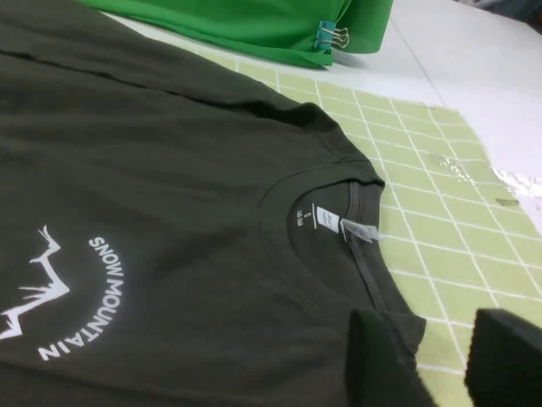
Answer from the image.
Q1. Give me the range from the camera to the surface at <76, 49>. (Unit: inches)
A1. That's 19.5 inches.

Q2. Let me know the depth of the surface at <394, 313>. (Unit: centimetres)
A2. Roughly 33.4 centimetres.

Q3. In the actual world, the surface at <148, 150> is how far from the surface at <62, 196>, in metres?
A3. roughly 0.093 metres

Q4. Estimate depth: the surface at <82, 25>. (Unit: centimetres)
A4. 52.9 centimetres, roughly.

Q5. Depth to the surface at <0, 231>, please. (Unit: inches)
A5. Around 11.6 inches.

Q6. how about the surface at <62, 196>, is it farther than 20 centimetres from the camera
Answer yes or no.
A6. Yes

